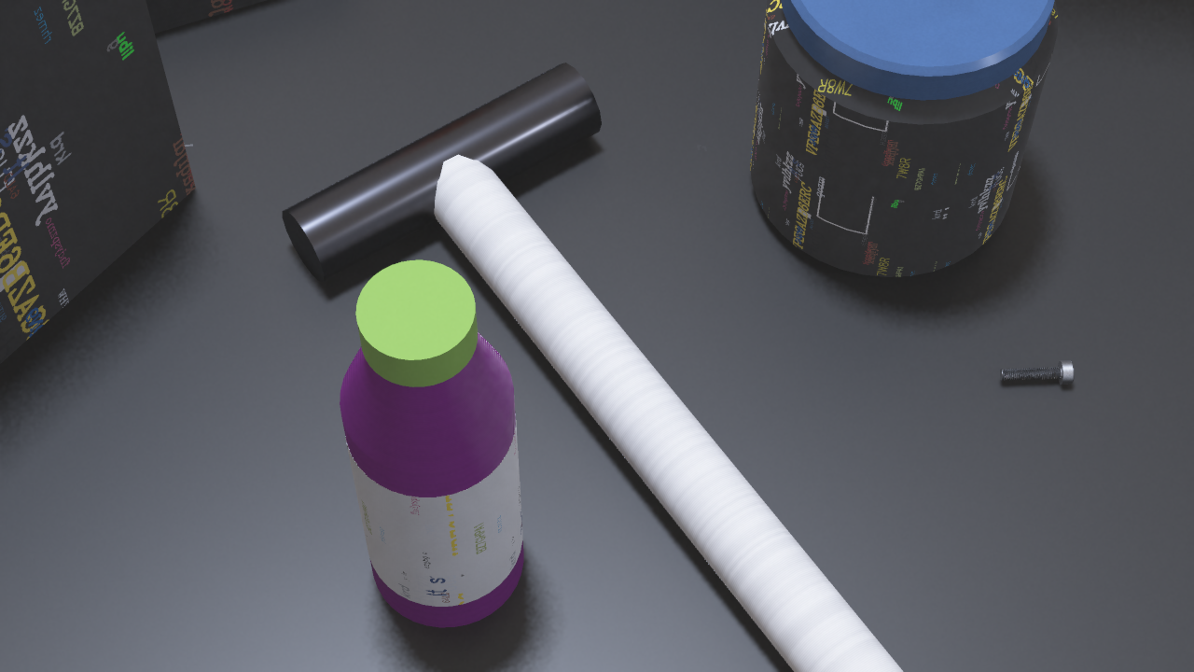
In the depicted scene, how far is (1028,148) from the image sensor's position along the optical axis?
0.733m

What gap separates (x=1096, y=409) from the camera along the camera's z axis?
67.8 cm

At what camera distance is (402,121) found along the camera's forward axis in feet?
2.425

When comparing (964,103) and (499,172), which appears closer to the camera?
(964,103)

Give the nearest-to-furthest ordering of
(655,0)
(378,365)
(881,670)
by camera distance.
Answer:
(378,365) < (881,670) < (655,0)

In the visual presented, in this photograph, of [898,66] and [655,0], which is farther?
[655,0]

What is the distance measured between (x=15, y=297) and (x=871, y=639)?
0.289 metres

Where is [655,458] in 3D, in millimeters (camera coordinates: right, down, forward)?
(18, 37, 642)

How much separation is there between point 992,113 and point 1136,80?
14.0 centimetres

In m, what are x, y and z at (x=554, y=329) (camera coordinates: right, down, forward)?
(-0.013, -0.002, 0.666)

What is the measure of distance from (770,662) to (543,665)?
2.66 inches

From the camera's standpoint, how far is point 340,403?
0.564 metres

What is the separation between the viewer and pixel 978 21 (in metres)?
0.624

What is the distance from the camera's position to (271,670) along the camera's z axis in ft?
2.064

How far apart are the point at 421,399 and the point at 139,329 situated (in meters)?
0.187

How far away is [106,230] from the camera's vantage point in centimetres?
69.3

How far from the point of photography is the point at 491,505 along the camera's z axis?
22.99 inches
